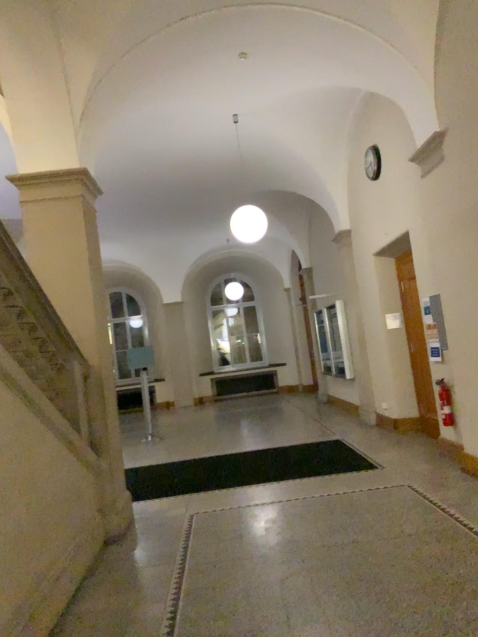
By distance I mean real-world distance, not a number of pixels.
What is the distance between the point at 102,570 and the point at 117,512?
3.36ft

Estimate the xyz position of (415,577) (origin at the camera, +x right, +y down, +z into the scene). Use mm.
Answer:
(1059, 1582, 3158)

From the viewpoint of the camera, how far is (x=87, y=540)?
4.03 m

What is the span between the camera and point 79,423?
4449mm

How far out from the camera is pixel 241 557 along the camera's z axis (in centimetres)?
375

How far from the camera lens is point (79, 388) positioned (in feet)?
14.7

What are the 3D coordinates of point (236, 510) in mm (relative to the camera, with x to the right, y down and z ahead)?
(-12, 1795, 4797)

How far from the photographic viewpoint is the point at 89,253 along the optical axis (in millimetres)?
4910

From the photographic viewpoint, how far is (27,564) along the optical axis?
292 cm

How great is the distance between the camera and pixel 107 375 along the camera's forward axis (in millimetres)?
4875

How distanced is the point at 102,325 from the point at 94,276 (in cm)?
46

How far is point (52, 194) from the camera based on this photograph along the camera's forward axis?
4797 mm

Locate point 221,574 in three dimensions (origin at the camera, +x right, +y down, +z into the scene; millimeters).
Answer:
(-108, 1742, 3510)

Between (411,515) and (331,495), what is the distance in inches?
34.4

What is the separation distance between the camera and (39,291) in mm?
3906
